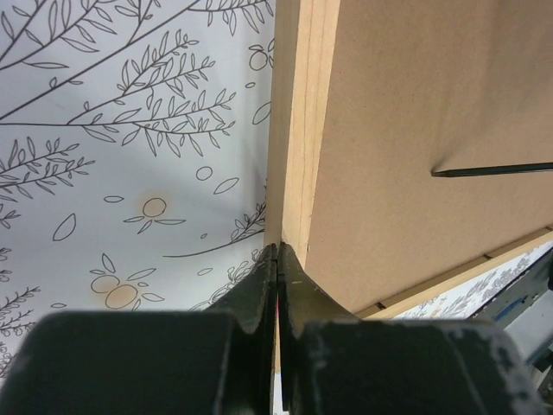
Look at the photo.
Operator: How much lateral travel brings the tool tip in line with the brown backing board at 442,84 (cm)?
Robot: 8.1 right
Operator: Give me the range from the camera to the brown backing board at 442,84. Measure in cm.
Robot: 16.3
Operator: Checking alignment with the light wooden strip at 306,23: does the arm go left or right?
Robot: right
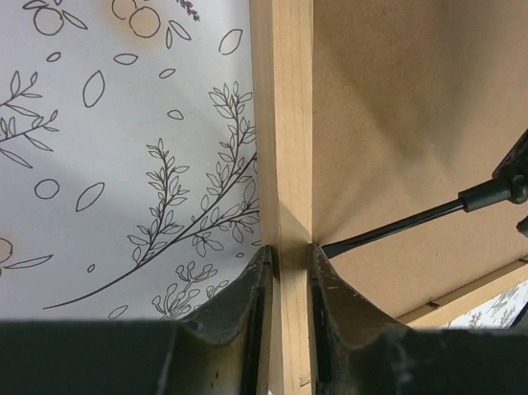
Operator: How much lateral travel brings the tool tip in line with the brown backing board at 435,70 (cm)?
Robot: 6.5 right
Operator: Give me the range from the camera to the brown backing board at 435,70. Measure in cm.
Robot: 16.7
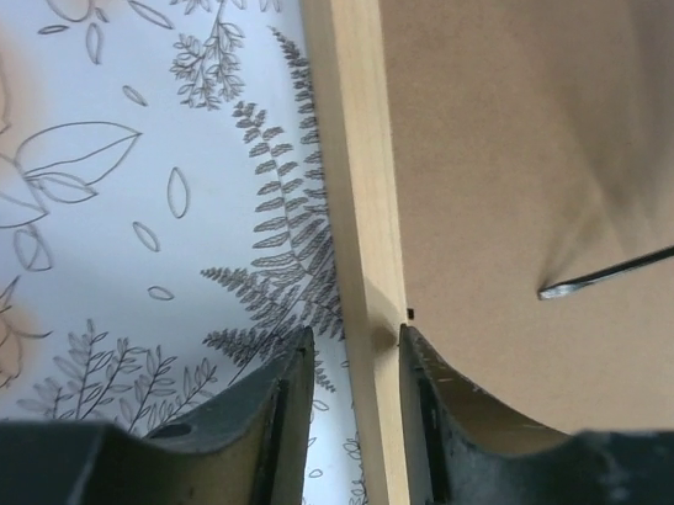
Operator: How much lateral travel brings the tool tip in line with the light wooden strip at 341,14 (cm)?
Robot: 0.3 left
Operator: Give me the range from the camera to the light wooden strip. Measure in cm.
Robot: 12.4
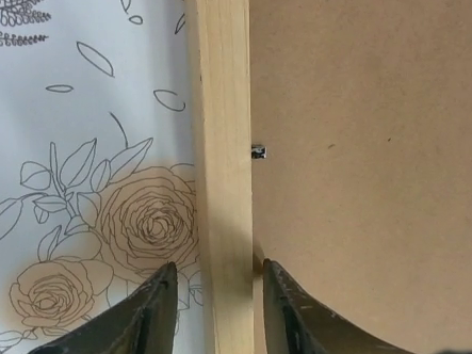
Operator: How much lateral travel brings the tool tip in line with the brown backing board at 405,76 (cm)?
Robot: 6.9 right
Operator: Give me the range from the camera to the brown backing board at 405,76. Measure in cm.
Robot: 15.3
